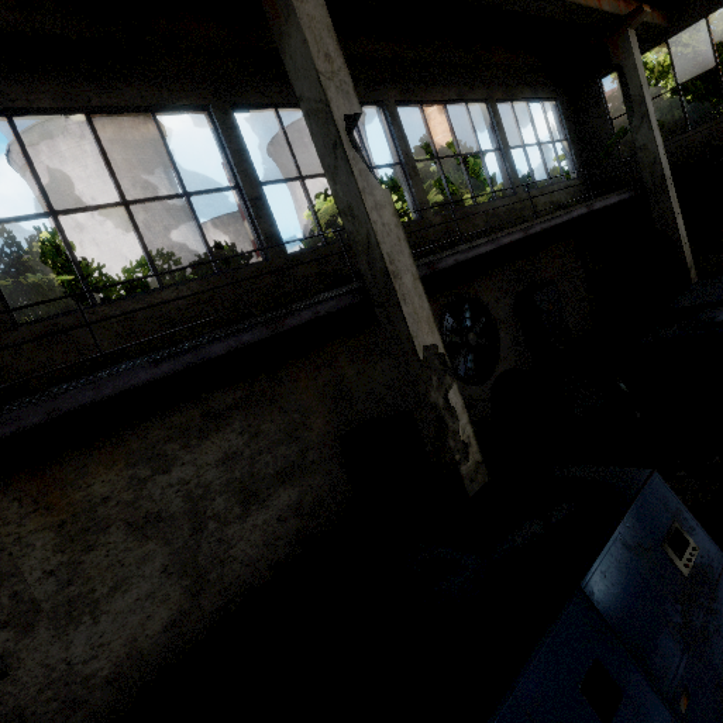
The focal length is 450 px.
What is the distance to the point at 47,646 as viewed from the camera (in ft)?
17.3

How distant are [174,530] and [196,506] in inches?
16.5

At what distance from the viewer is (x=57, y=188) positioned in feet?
225

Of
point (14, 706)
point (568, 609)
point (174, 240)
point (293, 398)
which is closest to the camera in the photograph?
point (568, 609)

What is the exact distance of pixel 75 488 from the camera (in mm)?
5632

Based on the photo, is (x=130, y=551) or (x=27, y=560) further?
(x=130, y=551)

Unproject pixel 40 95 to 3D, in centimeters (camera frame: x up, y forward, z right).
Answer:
(347, 593, -419)

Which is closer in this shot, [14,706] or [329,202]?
[14,706]

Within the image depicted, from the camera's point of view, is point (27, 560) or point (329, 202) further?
point (329, 202)

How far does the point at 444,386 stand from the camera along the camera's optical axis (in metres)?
5.64

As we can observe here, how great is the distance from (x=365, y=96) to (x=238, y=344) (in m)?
7.36

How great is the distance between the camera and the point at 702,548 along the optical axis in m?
3.38

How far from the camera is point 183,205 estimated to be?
3114 inches

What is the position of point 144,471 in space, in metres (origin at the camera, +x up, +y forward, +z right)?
(-1.51, 6.13, -2.97)

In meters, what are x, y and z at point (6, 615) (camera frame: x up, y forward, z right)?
(-2.90, 5.09, -4.06)

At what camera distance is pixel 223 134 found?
7447 mm

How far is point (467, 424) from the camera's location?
5.74 metres

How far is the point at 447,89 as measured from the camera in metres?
11.2

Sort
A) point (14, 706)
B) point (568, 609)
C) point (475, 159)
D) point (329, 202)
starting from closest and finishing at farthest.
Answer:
point (568, 609) < point (14, 706) < point (329, 202) < point (475, 159)

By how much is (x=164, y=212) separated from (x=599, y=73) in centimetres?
7245

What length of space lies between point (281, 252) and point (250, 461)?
356 cm

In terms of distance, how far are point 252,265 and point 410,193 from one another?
442 cm

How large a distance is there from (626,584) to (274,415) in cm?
551
